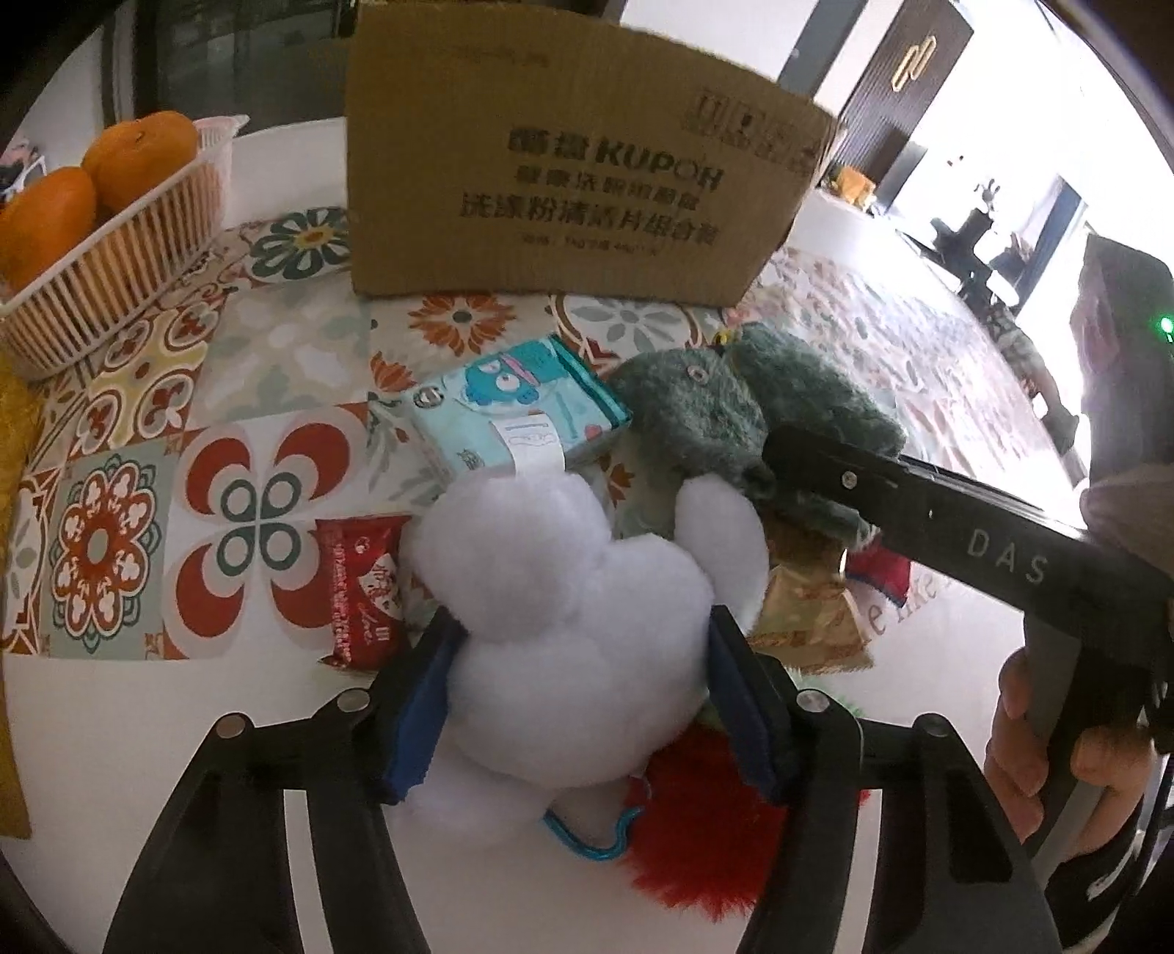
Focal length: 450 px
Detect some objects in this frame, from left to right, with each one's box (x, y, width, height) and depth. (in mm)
1. red snack packet: [317, 515, 93, 156], 126 mm
2. light blue tissue pack: [404, 335, 227, 149], 146 mm

